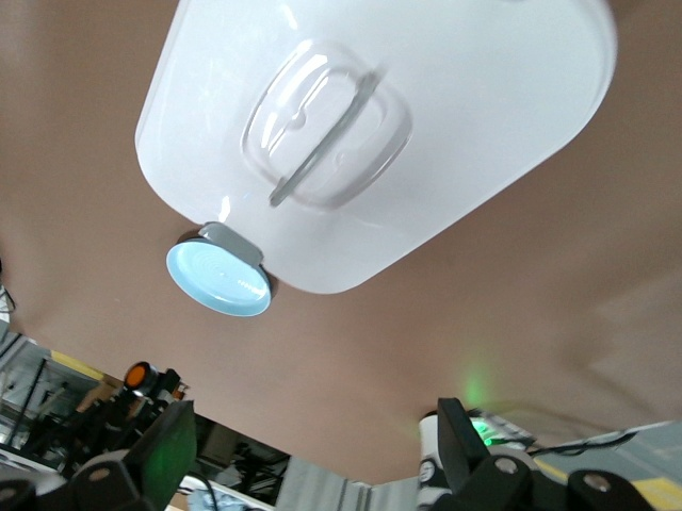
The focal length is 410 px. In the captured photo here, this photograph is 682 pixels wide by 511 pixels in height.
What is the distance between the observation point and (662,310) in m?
0.531

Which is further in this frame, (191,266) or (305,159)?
(191,266)

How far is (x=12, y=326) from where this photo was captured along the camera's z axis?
1.133 m

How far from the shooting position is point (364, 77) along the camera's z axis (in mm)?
255

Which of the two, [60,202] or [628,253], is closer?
[628,253]

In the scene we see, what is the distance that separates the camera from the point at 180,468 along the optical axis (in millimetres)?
135

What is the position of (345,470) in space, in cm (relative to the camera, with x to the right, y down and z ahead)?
(0.8, 69.0, 132.8)

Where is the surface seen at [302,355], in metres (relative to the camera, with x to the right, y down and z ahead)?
(-0.085, 0.201, 0.847)

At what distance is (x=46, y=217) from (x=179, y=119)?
0.568 metres

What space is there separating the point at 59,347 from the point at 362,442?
0.897 m

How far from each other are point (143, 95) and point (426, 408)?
773mm

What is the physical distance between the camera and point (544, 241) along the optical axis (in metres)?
0.498

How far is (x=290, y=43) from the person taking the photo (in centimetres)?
25.1

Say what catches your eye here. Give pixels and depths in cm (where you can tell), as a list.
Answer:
- box [426, 118]: 26.5 cm
- switch [137, 375]

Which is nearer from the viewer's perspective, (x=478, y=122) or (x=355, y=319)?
(x=478, y=122)

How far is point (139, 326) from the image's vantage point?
0.937 metres

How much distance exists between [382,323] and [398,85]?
0.496 meters

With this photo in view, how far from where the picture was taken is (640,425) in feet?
2.412
